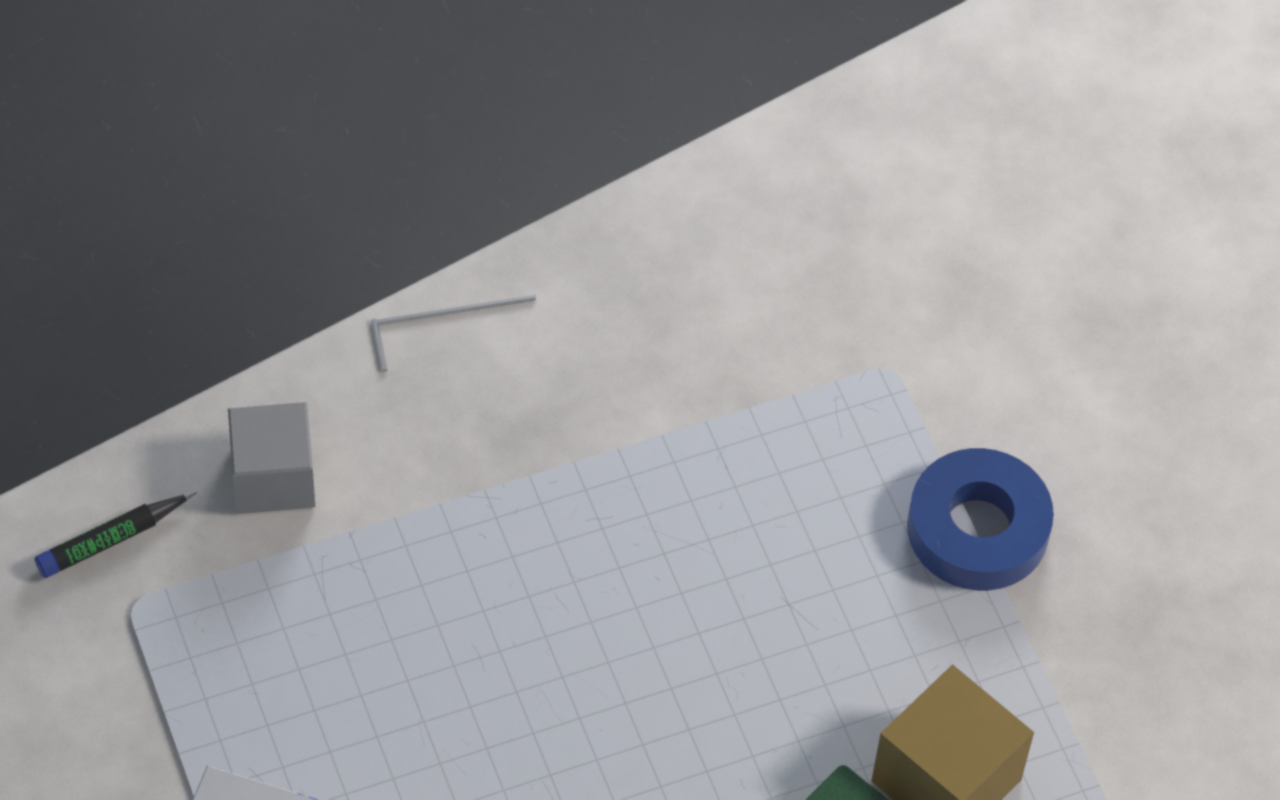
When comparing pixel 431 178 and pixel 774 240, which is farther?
pixel 431 178

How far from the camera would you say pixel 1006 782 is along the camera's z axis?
6.036 ft

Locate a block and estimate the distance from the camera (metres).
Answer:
(271, 457), 1.898 metres

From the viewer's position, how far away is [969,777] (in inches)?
71.04

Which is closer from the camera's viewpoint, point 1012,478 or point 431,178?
point 1012,478

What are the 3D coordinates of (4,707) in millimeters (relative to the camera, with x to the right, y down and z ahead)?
(-304, 147, 1866)

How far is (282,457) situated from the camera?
189.9cm

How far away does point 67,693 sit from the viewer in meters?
1.871

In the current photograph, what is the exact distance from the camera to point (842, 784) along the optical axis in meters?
1.829

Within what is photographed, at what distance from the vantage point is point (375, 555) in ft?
6.278

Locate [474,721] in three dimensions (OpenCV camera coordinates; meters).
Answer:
(-0.079, 0.154, 1.868)

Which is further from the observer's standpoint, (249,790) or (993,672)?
(993,672)

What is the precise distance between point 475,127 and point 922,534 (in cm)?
122.7

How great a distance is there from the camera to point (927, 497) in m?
1.920

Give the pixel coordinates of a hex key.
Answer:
(432, 314)

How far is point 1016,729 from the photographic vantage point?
1818 mm

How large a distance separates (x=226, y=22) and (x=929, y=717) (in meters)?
1.450

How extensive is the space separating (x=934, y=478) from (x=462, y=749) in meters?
0.271

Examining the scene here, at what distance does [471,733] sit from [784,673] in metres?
0.154
